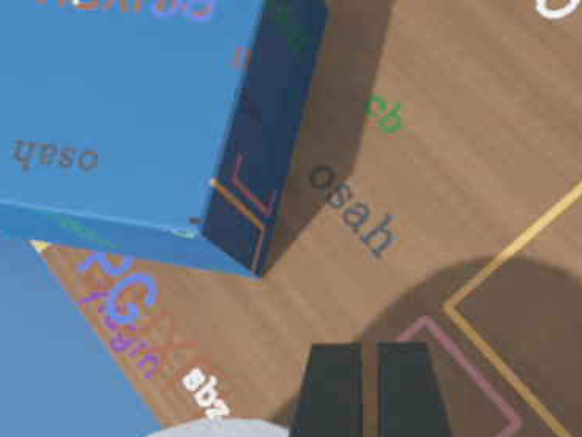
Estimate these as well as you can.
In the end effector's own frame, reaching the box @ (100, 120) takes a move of 6.2 centimetres left, 2.3 centimetres up and 8.4 centimetres forward.
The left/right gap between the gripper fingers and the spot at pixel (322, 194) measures 1.2 centimetres left.
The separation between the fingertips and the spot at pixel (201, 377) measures 10.0 centimetres.
